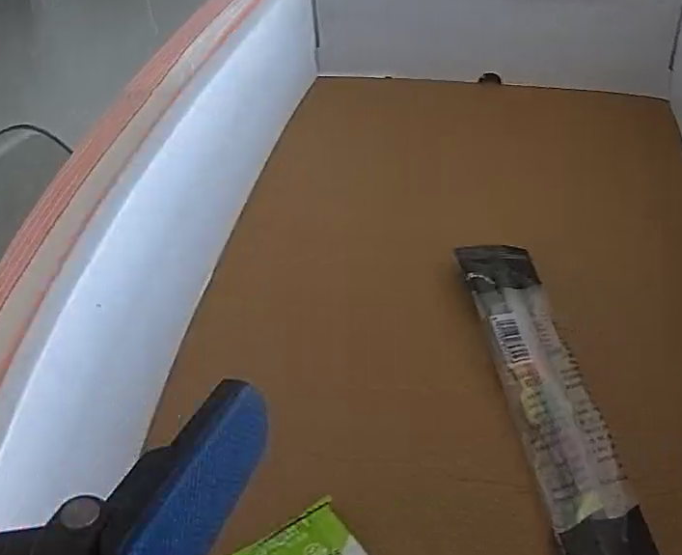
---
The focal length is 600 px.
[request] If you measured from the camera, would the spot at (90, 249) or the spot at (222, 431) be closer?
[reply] The spot at (222, 431)
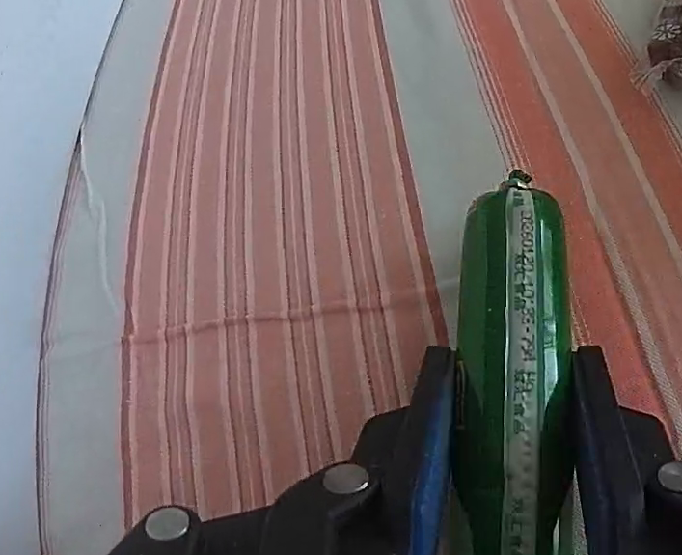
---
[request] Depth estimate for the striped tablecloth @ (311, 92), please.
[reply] 18.0cm
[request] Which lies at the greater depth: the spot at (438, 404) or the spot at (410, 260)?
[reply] The spot at (410, 260)
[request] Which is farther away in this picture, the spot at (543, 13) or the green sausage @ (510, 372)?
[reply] The spot at (543, 13)
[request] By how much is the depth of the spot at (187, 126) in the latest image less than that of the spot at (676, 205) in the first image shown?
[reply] 14.7cm
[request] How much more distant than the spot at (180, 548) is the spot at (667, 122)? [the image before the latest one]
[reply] 29.6cm
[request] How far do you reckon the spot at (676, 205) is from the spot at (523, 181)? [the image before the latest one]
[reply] 10.1cm
